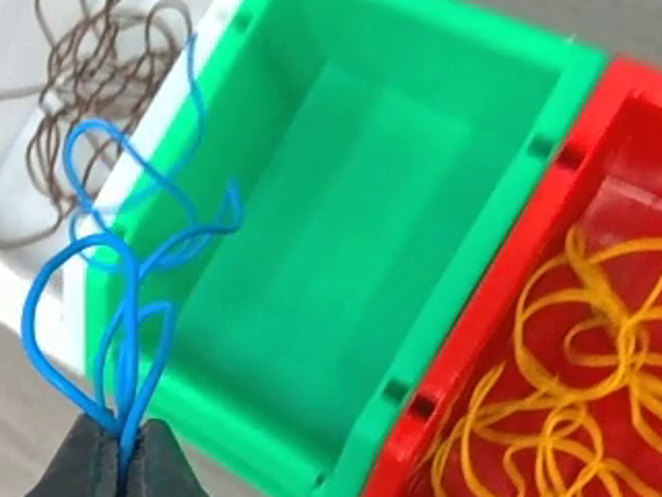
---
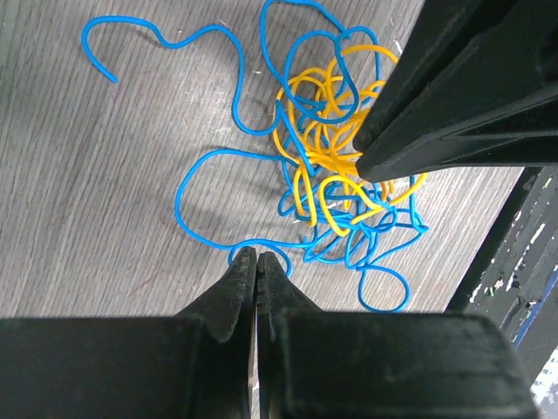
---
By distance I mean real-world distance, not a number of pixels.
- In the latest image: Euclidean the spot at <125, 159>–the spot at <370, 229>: 12.8 centimeters
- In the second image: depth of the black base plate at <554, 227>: 25.7 centimeters
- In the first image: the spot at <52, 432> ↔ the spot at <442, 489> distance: 17.0 centimeters
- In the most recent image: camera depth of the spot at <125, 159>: 15.7 centimeters
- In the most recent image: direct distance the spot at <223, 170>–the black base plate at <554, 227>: 22.7 centimeters
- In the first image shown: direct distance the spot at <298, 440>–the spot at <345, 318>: 6.0 centimeters
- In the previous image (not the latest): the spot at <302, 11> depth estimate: 35.4 centimeters
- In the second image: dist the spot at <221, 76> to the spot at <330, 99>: 5.1 centimeters
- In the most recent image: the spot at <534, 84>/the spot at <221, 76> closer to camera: The spot at <534, 84>
